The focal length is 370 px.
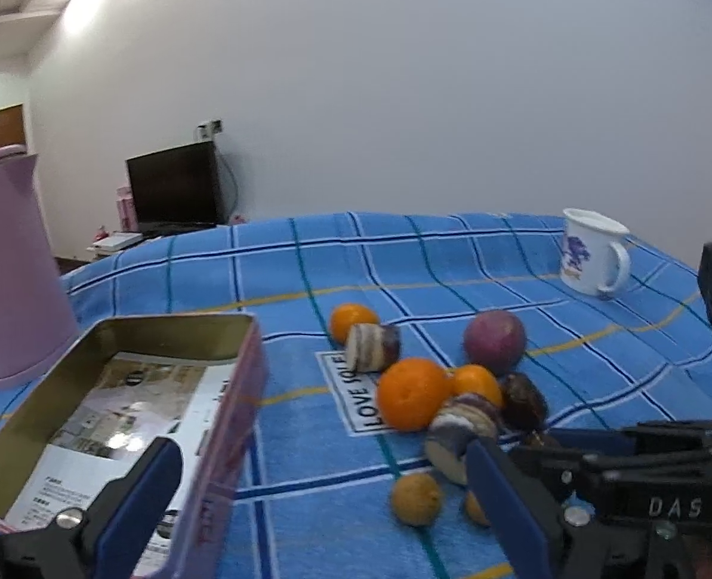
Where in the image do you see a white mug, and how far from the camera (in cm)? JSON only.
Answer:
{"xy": [593, 251], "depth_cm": 39.1}

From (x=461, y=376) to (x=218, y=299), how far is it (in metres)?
0.266

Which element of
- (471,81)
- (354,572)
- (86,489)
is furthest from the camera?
(471,81)

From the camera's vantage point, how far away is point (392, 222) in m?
0.475

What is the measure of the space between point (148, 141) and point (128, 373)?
2.225 metres

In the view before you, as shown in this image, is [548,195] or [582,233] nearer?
[582,233]

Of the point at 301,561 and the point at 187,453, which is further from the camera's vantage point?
the point at 187,453

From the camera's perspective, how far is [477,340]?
0.828 feet

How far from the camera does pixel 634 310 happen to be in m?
0.376

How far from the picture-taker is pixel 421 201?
144.1cm

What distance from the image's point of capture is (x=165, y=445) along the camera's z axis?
8.9 centimetres

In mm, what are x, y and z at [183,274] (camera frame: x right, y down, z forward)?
(-195, -22, 384)

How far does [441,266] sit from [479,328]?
0.209m

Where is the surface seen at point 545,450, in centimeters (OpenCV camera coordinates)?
(9.0, 7.1, 14.1)

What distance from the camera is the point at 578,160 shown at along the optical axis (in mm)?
1112

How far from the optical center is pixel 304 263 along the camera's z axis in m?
0.423

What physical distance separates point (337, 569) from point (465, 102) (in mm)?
1440

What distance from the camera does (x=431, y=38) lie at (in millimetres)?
1154

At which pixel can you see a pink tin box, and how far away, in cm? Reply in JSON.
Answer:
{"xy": [136, 409], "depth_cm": 21.9}
